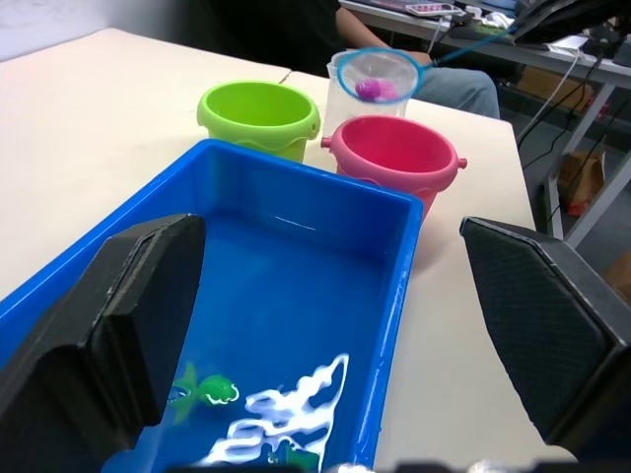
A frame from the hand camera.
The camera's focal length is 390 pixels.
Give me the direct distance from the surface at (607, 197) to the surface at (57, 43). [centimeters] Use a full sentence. In the real scene, the surface at (607, 197) and the surface at (57, 43) are separated by 138.1 centimeters, point to point.
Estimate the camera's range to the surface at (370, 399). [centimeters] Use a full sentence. The camera sees the surface at (370, 399) at a depth of 18.4 centimeters.
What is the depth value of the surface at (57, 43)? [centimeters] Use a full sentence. In this image, the depth of the surface at (57, 43) is roughly 69.2 centimeters.
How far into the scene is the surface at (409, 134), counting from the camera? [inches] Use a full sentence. Looking through the camera, the surface at (409, 134) is about 15.5 inches away.
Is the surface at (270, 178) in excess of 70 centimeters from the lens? No.
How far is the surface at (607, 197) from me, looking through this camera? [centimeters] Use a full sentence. Seen from the camera, the surface at (607, 197) lies at a depth of 109.7 centimeters.
